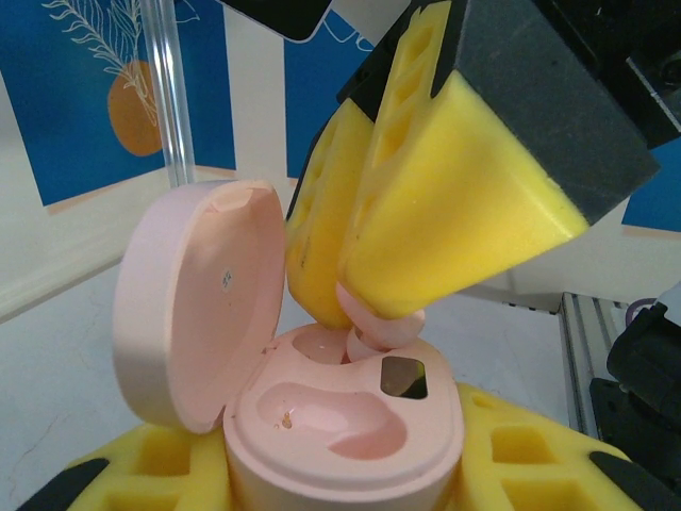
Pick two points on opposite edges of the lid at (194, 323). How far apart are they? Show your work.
True size: about 3.9 cm
Opposite edges: (180, 425), (214, 182)
Apparent size = sqrt((214 - 180)^2 + (425 - 182)^2) = 245 px
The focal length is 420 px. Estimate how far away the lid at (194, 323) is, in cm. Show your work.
Depth = focal length * true size / apparent size = 420 * 3.9 / 245 = 6.7 cm
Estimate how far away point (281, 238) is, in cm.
9.8
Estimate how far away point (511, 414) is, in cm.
7.7
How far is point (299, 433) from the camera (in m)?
0.068
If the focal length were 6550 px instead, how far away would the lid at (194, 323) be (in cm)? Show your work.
Depth = focal length * true size / apparent size = 6550 * 3.9 / 245 = 104.3 cm
